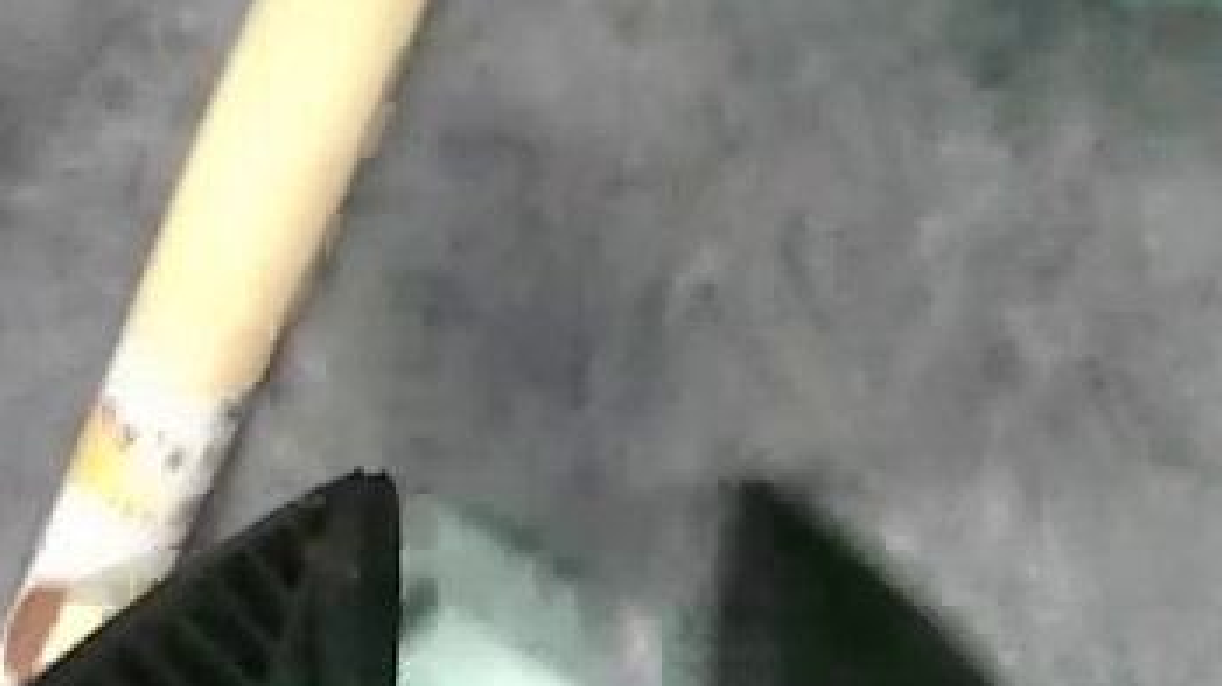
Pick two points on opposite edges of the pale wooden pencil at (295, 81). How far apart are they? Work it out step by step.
True size ≈ 1.2 cm
Opposite edges: (229, 55), (378, 115)
Apparent size = √((378 − 229)² + (115 − 55)²) = 161 px
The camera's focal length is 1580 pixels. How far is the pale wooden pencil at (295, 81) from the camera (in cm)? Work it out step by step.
Depth = focal length × true size / apparent size = 1580 × 1.2 / 161 = 11.8 cm
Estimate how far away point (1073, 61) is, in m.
0.121
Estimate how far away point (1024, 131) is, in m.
0.123
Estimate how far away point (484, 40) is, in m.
0.122
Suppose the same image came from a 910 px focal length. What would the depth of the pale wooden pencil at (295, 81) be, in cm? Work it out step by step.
Depth = focal length × true size / apparent size = 910 × 1.2 / 161 = 6.8 cm
